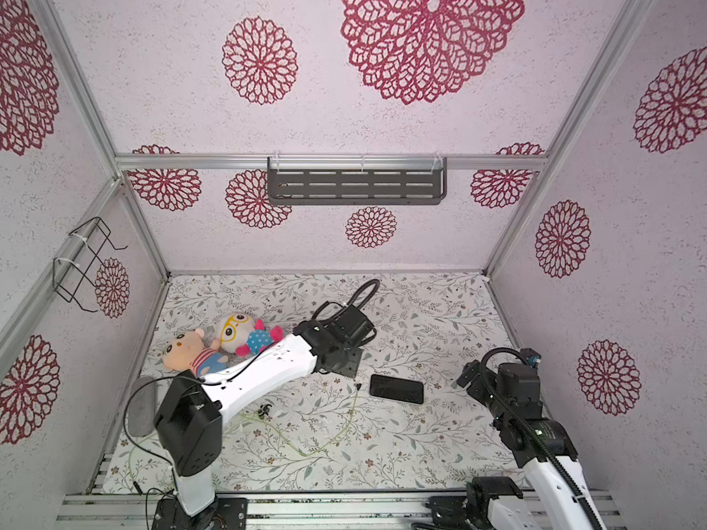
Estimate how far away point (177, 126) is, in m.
0.888
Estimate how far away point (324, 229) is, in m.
1.149
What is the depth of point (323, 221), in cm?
112.4
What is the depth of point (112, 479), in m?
0.807
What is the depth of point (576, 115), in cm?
84.2
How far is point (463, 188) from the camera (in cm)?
103.8
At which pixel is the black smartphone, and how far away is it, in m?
(378, 383), 0.966 m
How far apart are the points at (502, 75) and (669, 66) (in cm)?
29.1
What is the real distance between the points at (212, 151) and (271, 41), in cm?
30.3
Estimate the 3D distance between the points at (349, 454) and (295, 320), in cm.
43.7
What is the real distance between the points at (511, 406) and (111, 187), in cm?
106.5
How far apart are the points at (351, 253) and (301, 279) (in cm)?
20.2
